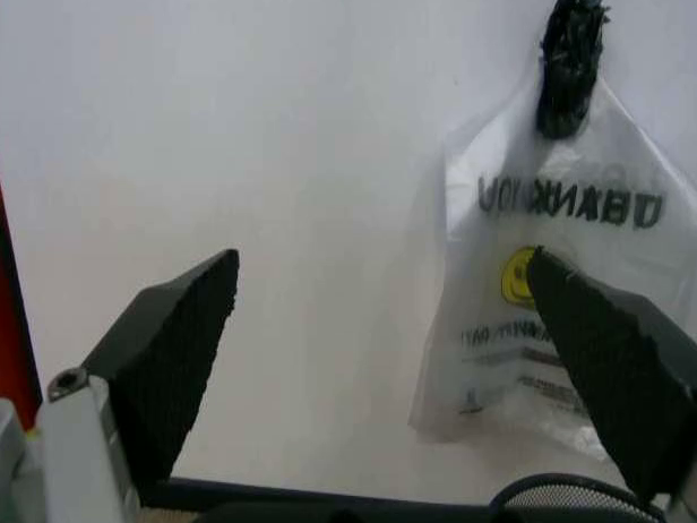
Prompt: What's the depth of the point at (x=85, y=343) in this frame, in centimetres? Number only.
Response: 59.2

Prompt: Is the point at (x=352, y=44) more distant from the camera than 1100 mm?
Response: No

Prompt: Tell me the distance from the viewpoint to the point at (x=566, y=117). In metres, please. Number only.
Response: 0.438

